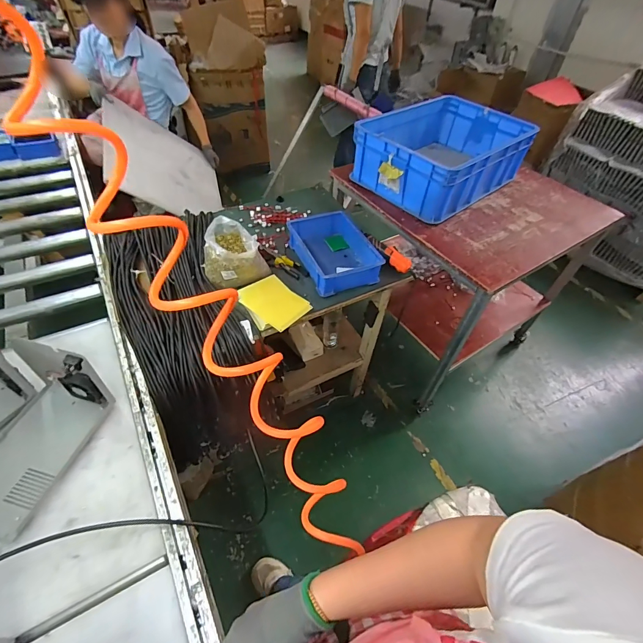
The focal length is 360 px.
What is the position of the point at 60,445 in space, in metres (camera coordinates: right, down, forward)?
(-0.518, 0.245, 0.715)

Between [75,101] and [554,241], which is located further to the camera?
[75,101]

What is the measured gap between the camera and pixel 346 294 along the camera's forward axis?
3.551ft

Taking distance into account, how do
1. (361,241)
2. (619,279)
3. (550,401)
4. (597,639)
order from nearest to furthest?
(597,639) → (361,241) → (550,401) → (619,279)

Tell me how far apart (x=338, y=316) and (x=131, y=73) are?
1.488m

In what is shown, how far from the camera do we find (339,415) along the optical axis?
1.589 meters

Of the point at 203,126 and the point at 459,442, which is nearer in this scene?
the point at 459,442

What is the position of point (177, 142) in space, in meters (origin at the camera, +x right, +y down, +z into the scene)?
(-0.749, -0.930, 1.877)

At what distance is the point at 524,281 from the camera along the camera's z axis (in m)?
1.721

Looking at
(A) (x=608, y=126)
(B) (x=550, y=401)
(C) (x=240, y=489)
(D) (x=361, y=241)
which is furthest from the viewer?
(A) (x=608, y=126)

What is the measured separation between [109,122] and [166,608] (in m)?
1.799

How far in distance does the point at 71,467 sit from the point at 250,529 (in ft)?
2.635

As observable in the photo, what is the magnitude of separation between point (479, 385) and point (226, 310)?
5.537 feet

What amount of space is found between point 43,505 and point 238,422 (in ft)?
1.430

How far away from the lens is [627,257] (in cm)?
216.3

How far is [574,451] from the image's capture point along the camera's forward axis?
5.432 ft

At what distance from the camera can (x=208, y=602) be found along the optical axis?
1.897 ft

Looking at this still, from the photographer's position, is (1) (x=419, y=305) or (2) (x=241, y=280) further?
(1) (x=419, y=305)

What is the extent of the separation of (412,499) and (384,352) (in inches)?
30.15

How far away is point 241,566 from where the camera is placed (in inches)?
47.78

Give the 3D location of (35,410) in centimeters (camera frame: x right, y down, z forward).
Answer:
(-59.4, 18.5, 74.9)

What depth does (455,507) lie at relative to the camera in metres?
0.872

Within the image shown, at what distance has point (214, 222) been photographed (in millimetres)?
1017
